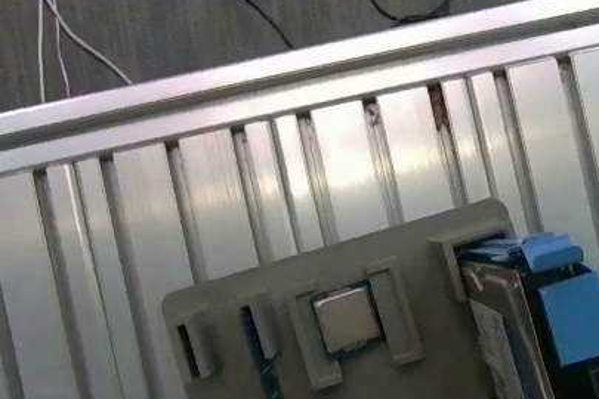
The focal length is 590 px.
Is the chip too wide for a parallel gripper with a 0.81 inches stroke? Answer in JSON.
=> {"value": true}
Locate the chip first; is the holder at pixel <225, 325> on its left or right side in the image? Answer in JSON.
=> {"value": "left"}
